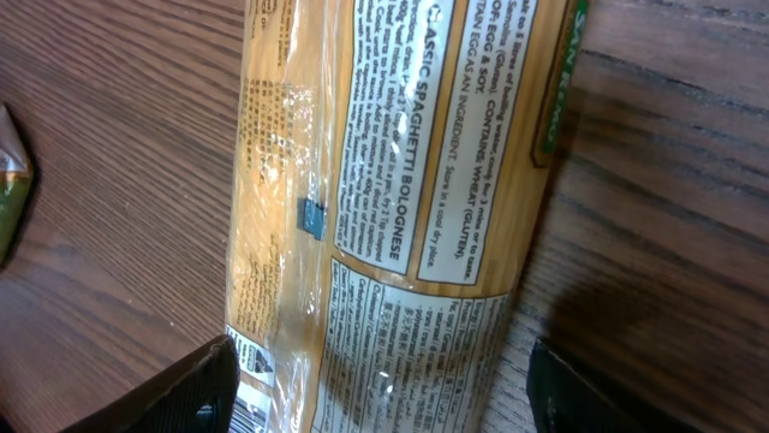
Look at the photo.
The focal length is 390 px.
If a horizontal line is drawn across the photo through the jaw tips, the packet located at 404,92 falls above it.
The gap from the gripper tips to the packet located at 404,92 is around 6.2cm.
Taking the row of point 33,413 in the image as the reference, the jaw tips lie above it.
